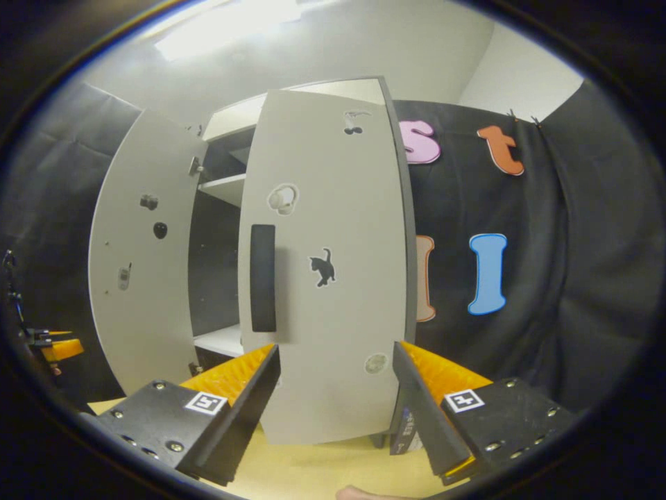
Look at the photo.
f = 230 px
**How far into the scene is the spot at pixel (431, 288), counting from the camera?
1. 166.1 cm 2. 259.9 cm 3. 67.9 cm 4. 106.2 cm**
3

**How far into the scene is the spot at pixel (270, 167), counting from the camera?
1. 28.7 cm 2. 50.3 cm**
1

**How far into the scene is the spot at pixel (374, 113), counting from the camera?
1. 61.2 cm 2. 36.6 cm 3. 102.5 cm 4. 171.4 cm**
2

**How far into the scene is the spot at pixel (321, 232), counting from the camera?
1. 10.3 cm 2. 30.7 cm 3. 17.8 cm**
2

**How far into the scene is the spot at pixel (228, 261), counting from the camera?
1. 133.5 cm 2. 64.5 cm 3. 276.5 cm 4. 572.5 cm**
2

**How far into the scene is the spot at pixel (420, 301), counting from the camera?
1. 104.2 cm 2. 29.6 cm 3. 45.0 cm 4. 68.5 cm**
4

